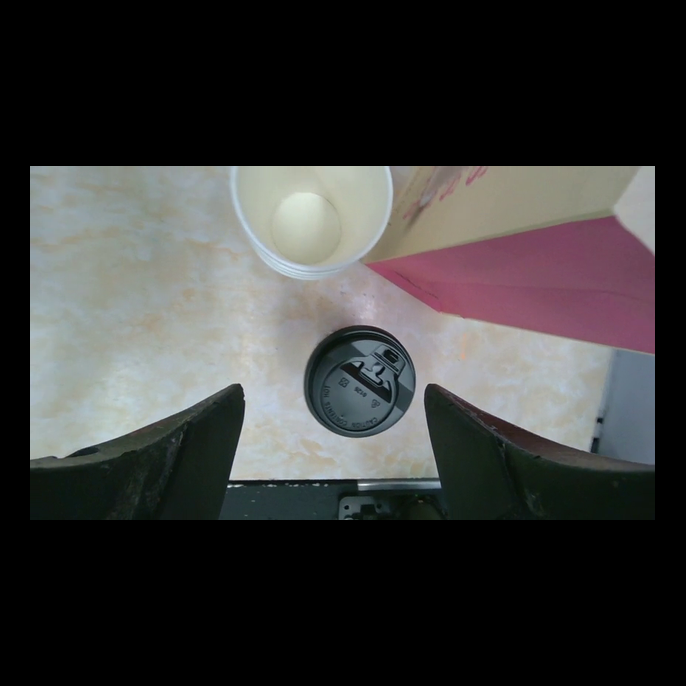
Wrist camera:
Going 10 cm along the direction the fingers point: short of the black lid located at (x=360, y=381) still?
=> no
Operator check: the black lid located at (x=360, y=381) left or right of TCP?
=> right
